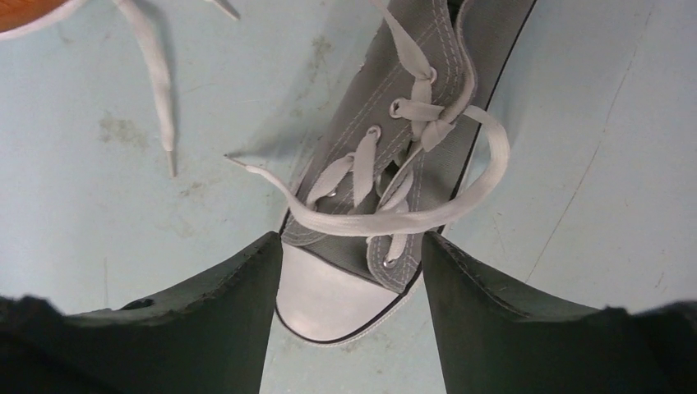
Compared with the surface at <387, 234>, is the surface at <37, 200> closer to the camera?
(A) No
(B) Yes
Answer:
(A)
Who's farther from the camera here, the surface at <576, 76> or the surface at <445, 116>?
(A) the surface at <576, 76>
(B) the surface at <445, 116>
Answer:
(A)
So how far away from us is the surface at <628, 32> in this picture?
(A) 186 millimeters
(B) 90 millimeters
(C) 129 millimeters
(D) 62 millimeters
Answer:
(A)
Let me check the distance from the surface at <445, 116> to the surface at <353, 53>.
(A) 57 millimeters
(B) 87 millimeters
(C) 133 millimeters
Answer:
(B)
Estimate how far from the lens the surface at <209, 31> is.
(A) 98 millimeters
(B) 214 millimeters
Answer:
(B)
